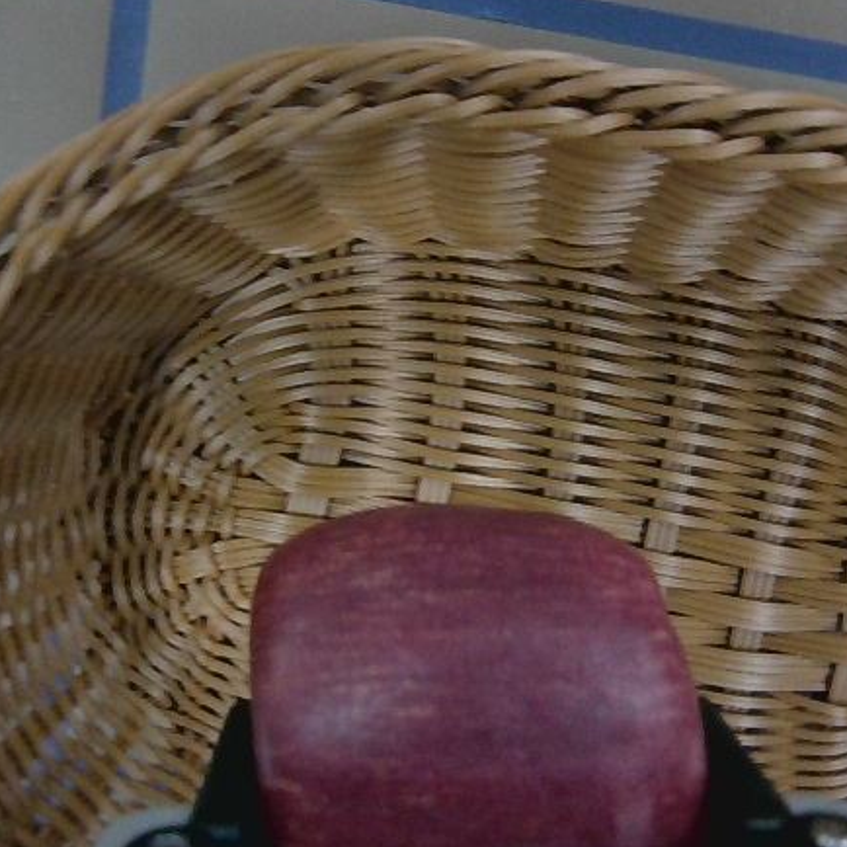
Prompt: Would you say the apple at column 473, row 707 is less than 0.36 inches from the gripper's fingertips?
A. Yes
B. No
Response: B

